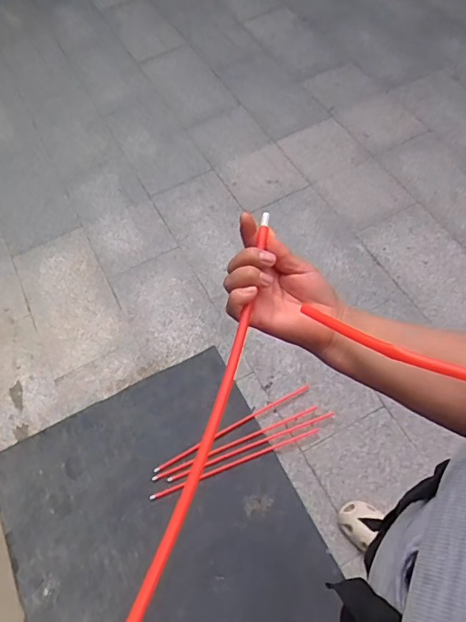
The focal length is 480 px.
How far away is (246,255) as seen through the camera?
1.431 feet

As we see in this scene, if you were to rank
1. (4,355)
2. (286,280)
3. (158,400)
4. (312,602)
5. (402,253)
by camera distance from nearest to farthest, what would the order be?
(286,280), (312,602), (158,400), (4,355), (402,253)

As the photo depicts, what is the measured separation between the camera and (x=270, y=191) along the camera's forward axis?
6.651 feet

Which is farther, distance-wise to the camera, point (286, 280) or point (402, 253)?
point (402, 253)

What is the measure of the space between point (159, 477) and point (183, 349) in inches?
16.95

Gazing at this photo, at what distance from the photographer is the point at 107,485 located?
141.0 centimetres

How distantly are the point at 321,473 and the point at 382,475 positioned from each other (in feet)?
0.585

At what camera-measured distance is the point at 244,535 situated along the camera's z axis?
1.317m

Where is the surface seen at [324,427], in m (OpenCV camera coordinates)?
(0.284, 0.362, 1.474)

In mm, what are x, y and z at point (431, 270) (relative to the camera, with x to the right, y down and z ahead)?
(767, -156, 1840)

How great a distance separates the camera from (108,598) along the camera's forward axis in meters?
1.238

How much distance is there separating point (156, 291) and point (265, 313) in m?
1.345

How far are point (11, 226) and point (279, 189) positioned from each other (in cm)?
114.4

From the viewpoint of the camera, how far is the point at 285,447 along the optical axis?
1.441 metres

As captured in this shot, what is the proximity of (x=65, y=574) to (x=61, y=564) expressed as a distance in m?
0.028

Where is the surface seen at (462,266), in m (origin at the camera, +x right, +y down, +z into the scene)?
(0.904, -0.176, 1.880)

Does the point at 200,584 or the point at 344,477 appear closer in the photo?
the point at 200,584

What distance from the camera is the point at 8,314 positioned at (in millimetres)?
1744

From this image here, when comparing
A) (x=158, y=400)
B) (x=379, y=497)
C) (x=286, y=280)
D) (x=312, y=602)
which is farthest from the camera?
(x=158, y=400)

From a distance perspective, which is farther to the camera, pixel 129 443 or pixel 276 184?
pixel 276 184

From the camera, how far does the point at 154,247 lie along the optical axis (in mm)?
1891

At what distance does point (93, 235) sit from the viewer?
1910 mm

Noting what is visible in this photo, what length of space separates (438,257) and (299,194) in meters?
0.615
